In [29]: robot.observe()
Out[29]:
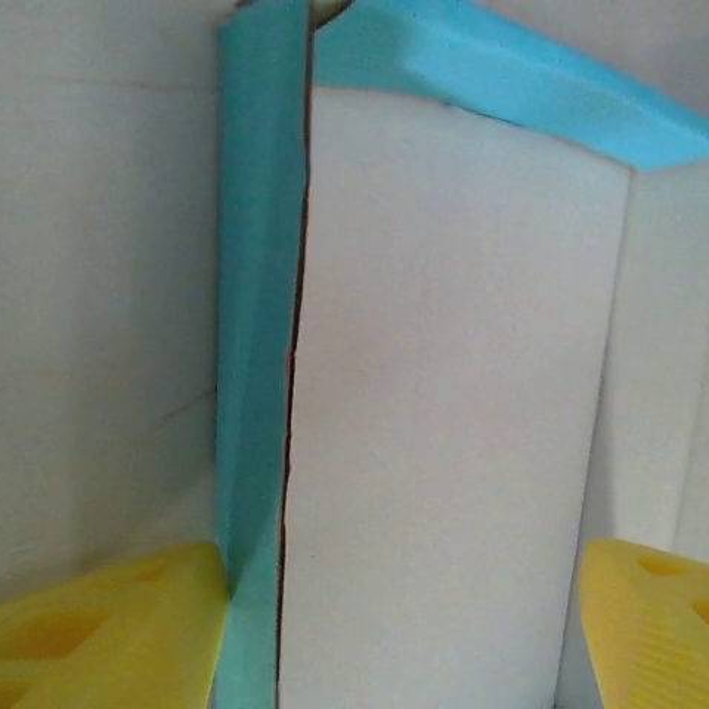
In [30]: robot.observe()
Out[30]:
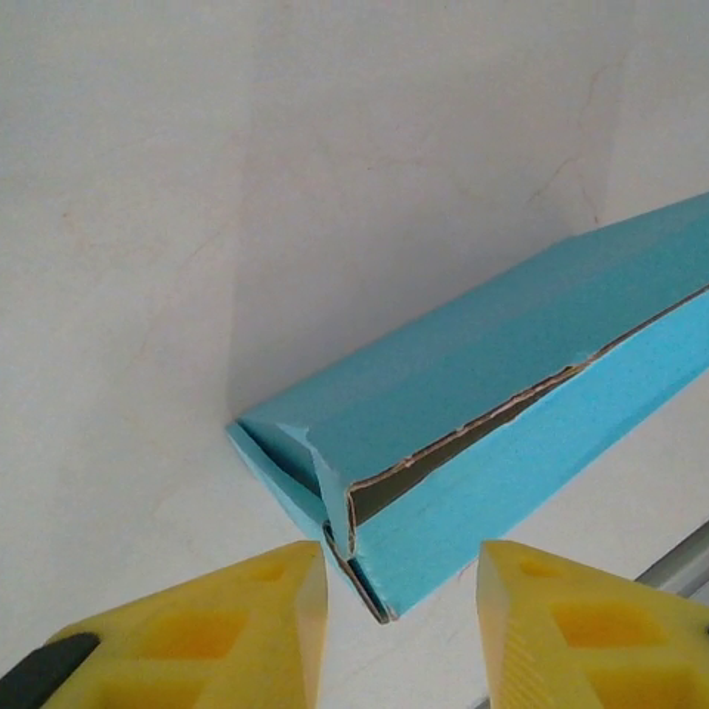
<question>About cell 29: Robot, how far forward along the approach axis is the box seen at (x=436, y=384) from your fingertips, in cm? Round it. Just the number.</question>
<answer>5</answer>
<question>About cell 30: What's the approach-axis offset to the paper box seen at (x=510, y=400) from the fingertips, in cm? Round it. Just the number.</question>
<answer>5</answer>
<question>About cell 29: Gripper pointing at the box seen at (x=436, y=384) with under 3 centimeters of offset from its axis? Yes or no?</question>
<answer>yes</answer>
